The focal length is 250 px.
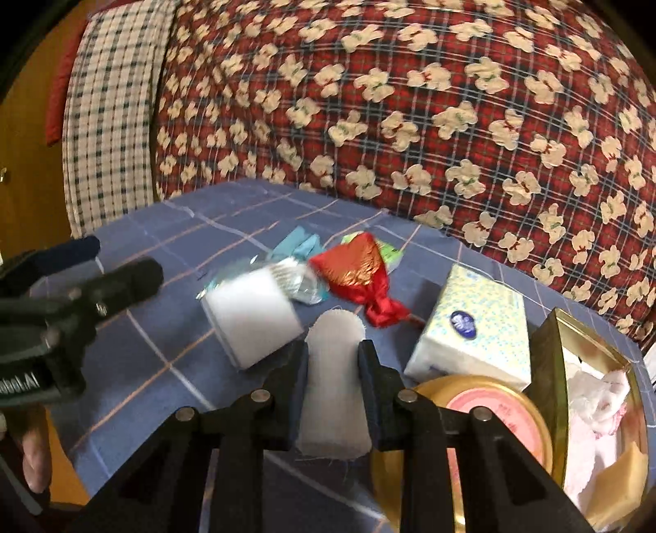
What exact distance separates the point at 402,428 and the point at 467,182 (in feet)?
1.447

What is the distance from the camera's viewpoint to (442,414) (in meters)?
0.069

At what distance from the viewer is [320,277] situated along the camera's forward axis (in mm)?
240

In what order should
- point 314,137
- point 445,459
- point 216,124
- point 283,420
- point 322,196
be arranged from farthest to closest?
point 216,124 > point 322,196 > point 314,137 > point 283,420 > point 445,459

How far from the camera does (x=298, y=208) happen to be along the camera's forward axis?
44.3 cm

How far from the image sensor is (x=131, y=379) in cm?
13.3

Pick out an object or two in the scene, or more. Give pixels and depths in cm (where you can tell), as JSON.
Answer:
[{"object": "table", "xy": [156, 349], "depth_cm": 16.2}, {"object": "pink label", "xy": [514, 418], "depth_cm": 10.0}, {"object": "rectangular gold tin box", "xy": [554, 357]}]

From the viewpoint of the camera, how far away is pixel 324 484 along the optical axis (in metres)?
0.110

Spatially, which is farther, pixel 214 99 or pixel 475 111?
pixel 214 99

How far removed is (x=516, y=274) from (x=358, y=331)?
1.370 feet

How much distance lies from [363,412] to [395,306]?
0.437 ft

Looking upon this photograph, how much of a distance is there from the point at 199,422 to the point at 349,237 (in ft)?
0.884

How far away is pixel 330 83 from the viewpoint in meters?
0.376

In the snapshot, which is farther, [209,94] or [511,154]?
[209,94]

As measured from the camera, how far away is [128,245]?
0.267 m

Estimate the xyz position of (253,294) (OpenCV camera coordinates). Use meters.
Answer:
(-0.053, 0.008, 0.166)

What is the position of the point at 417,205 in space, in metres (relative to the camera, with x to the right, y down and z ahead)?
(0.165, -0.147, 0.448)

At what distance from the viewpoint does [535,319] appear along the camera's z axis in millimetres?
277
